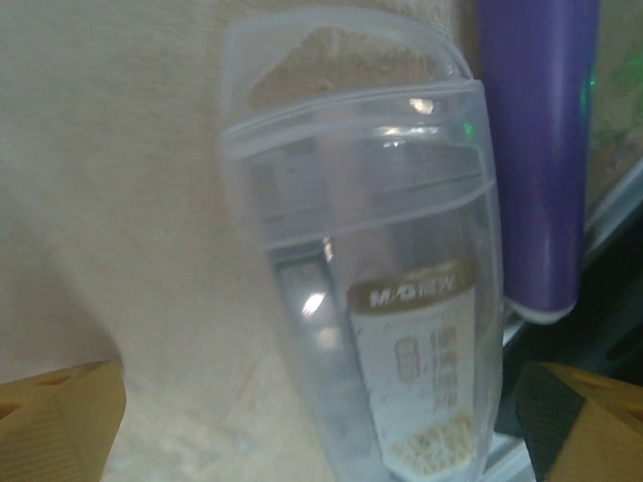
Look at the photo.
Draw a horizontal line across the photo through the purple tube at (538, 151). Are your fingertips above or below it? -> In the photo, the fingertips are below the purple tube at (538, 151).
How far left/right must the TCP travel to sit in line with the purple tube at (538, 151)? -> My estimate is 3.4 centimeters to the right.
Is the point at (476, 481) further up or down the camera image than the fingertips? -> The point at (476, 481) is further down in the camera image.
